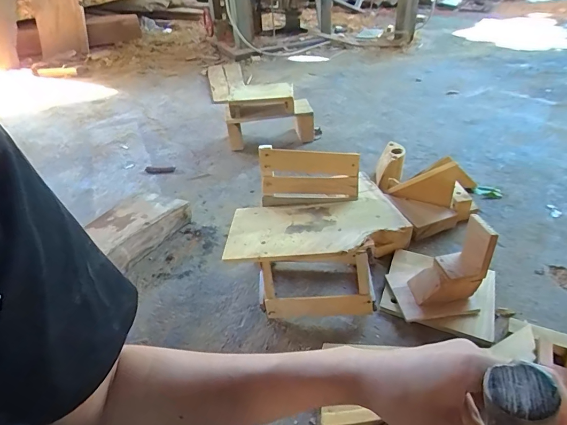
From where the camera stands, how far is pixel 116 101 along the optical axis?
1.94 m

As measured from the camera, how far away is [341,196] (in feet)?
2.62

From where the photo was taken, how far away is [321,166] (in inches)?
30.78

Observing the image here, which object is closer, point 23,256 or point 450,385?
point 23,256

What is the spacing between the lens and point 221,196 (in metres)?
1.16

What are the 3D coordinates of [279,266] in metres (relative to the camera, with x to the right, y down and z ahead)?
(-0.010, 0.129, 0.886)

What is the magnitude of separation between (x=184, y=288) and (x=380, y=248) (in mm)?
470

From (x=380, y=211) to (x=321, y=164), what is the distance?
15.5cm

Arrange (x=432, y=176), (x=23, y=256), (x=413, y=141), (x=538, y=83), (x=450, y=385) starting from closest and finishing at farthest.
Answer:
1. (x=23, y=256)
2. (x=450, y=385)
3. (x=432, y=176)
4. (x=413, y=141)
5. (x=538, y=83)

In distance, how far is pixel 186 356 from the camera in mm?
320

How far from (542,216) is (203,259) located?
0.92 metres

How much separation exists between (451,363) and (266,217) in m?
0.55

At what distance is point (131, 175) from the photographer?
133.9cm

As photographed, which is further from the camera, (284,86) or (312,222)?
(284,86)

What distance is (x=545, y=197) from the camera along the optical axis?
1094 mm

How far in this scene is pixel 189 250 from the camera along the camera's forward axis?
954 mm

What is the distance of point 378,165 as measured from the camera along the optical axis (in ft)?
3.93

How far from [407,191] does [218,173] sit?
637 mm

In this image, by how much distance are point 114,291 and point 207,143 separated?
4.054 ft

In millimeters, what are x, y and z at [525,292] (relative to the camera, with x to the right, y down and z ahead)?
(526, 175, 801)

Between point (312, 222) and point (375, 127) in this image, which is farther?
point (375, 127)

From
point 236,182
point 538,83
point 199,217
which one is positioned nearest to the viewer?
point 199,217

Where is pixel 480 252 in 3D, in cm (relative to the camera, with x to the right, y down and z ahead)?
(37.3, 7.5, 69.8)
